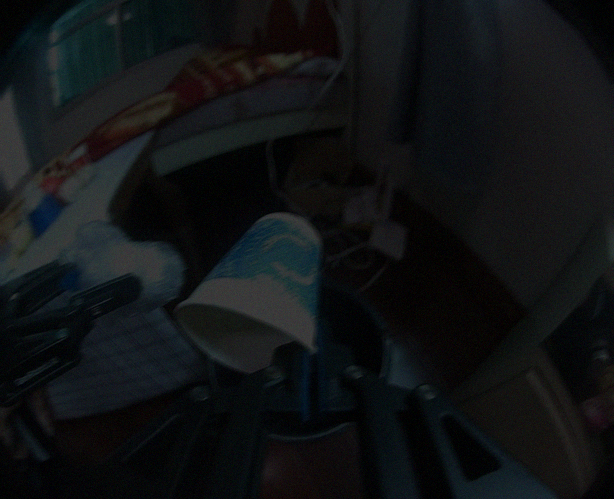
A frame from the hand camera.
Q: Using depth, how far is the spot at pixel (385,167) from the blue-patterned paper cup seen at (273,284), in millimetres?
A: 868 mm.
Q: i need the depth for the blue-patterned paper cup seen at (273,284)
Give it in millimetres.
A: 99 mm.
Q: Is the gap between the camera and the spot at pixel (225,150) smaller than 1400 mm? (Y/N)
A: Y.
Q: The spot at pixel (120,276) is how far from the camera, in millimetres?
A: 111 mm.
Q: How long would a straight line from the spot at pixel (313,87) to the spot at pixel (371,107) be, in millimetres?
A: 235 mm.
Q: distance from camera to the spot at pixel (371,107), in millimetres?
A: 743 mm.
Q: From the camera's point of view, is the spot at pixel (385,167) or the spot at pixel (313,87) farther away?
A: The spot at pixel (385,167).
